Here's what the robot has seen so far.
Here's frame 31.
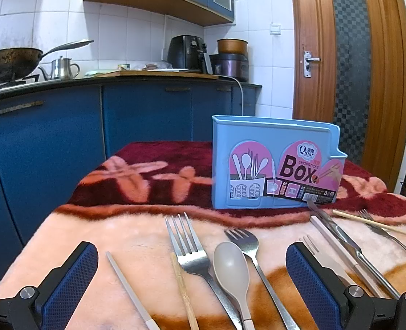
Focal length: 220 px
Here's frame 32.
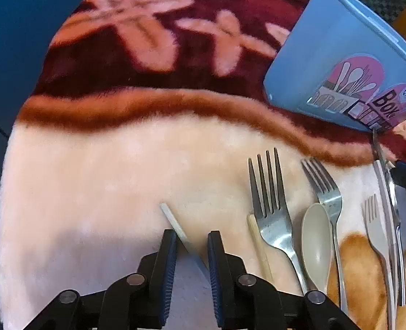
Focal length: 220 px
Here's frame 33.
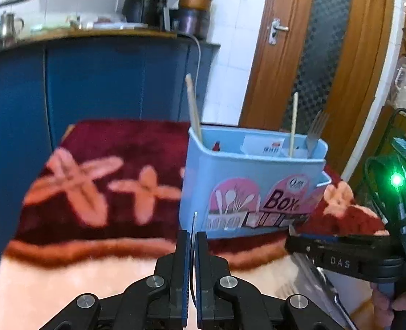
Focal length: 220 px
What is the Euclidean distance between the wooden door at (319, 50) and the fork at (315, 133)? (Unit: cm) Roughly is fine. 125 centimetres.
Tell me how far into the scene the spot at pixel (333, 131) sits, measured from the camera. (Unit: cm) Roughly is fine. 134 centimetres.
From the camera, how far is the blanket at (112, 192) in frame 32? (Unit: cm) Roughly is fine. 12 centimetres.
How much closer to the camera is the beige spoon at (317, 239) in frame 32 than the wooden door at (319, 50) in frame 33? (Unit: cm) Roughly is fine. 102 centimetres.
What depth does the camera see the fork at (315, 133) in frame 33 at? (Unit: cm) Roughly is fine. 28 centimetres.
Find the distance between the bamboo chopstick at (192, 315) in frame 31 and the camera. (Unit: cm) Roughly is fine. 13 centimetres.
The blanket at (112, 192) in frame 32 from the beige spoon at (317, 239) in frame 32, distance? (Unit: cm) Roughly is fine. 13 centimetres.
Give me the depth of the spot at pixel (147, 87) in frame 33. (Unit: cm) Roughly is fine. 95 centimetres.
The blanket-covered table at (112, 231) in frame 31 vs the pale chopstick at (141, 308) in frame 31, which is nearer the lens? The pale chopstick.
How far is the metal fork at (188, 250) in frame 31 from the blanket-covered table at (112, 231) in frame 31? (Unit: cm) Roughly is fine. 8 centimetres.
